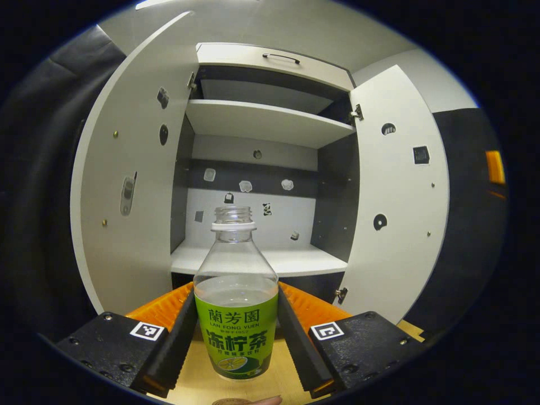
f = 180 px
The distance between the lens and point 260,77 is 422 mm.
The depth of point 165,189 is 288 mm.
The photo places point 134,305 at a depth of 147 mm.
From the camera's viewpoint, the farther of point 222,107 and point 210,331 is point 222,107.
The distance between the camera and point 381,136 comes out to 347 mm.
